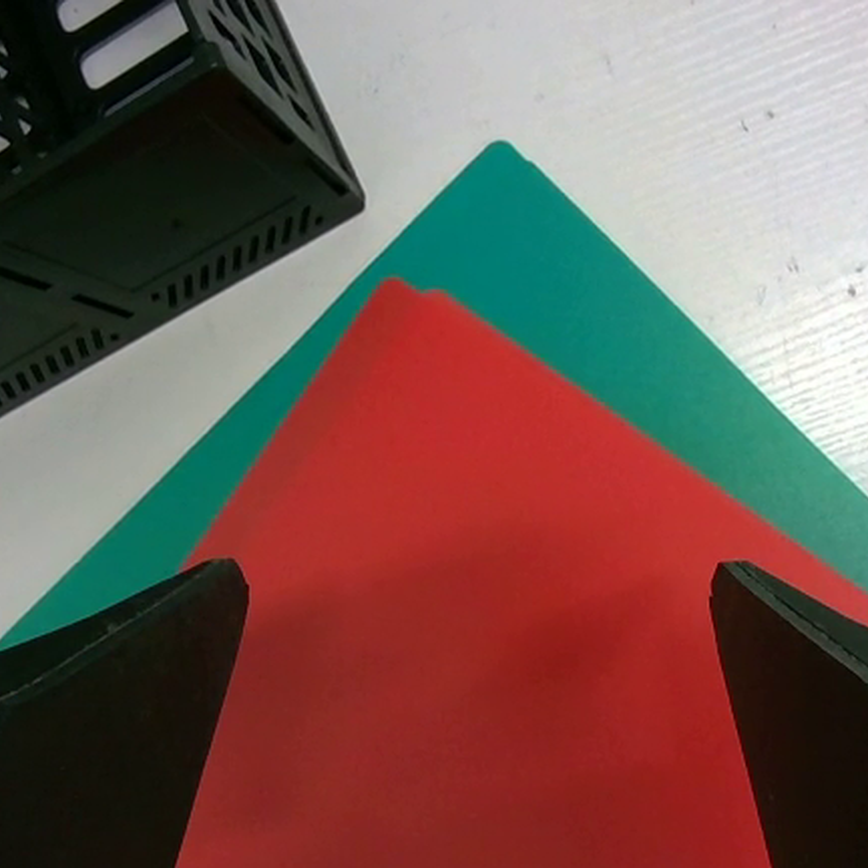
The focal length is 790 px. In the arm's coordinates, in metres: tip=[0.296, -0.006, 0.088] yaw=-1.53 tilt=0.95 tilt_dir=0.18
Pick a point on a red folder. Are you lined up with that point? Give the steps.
Red folder: at (475, 762)
Going straight down, the gripper lands at: (542, 562)
Error right in the picture ≈ -0.020 m
Error up in the picture ≈ -0.058 m
Picture right, in the arm's axes = (cos(yaw), sin(yaw)) = (cos(-1.53), sin(-1.53)) = (0.041, -0.999)
Picture up, in the arm's axes = (-sin(yaw), cos(yaw)) = (0.999, 0.041)
Move = error right × picture right + error up × picture up = -0.020 × (0.041, -0.999) + (-0.058) × (0.999, 0.041) = (-0.059, 0.018) m
Goal = tip + move = (0.296, -0.006) + (-0.059, 0.018) = (0.237, 0.012) m
Distance to move = √((-0.059)² + 0.018²) = 0.062 m
Lined up (within 0.02 m)? 0.062 ≥ 0.02, so no
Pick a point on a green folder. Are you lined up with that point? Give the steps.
Green folder: at (503, 242)
Going straight down, the gripper lands at: (542, 562)
Error right in the picture ≈ -0.013 m
Error up in the picture ≈ 0.100 m
Picture right, in the arm's axes = (cos(yaw), sin(yaw)) = (cos(-1.53), sin(-1.53)) = (0.041, -0.999)
Picture up, in the arm's axes = (-sin(yaw), cos(yaw)) = (0.999, 0.041)
Move = error right × picture right + error up × picture up = -0.013 × (0.041, -0.999) + 0.100 × (0.999, 0.041) = (0.099, 0.017) m
Goal = tip + move = (0.296, -0.006) + (0.099, 0.017) = (0.395, 0.011) m
Distance to move = √(0.099² + 0.017²) = 0.100 m
Lined up (within 0.02 m)? 0.100 ≥ 0.02, so no
